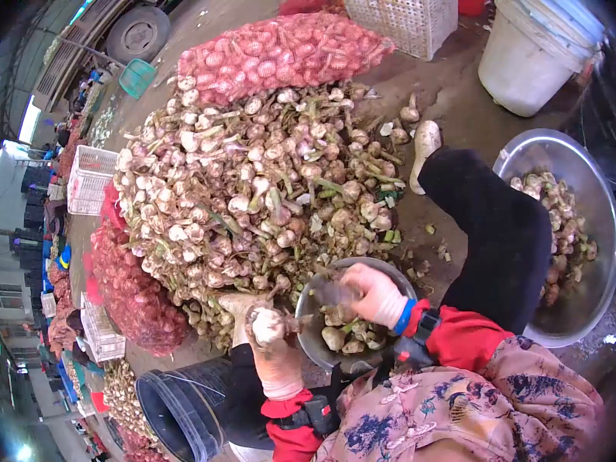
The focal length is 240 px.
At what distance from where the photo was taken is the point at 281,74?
0.605 metres

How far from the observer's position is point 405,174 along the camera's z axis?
68.6 cm

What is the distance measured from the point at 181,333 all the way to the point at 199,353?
201 millimetres

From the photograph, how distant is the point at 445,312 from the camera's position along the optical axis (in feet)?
1.040

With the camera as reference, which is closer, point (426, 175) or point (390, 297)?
point (390, 297)

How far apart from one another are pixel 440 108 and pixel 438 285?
23.46 inches

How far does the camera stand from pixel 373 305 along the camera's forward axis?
1.185ft

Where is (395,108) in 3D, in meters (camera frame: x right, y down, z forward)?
(0.303, -0.429, 0.714)

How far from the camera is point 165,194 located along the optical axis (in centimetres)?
54.8

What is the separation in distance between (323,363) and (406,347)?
0.332 m

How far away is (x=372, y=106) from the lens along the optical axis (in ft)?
2.440

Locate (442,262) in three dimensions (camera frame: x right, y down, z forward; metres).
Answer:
(0.391, 0.088, 0.612)

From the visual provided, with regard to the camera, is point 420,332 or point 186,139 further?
point 186,139

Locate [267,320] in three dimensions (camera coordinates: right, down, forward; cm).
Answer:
(-6.0, 13.2, 33.2)

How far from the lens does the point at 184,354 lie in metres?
1.025

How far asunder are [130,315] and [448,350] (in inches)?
41.39

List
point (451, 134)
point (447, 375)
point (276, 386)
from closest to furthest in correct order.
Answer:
1. point (447, 375)
2. point (276, 386)
3. point (451, 134)

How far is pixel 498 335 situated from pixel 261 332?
1.195 ft

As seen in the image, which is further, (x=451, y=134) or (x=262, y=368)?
(x=451, y=134)

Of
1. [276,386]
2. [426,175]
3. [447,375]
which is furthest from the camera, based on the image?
[426,175]

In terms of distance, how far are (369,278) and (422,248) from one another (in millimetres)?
351

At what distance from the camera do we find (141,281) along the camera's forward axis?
75.7 centimetres

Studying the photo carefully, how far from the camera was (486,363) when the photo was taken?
0.746ft
